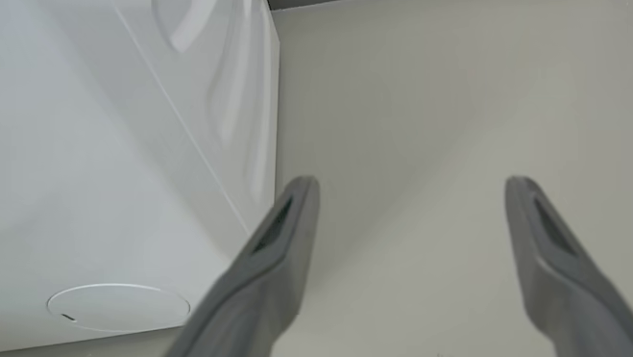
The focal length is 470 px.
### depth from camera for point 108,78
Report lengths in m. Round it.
0.27 metres

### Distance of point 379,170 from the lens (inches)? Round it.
24 inches

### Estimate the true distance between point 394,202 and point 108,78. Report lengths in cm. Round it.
38 centimetres

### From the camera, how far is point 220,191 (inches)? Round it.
16 inches

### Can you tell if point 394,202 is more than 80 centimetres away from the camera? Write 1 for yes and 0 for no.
0

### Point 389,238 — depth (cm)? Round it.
55 centimetres

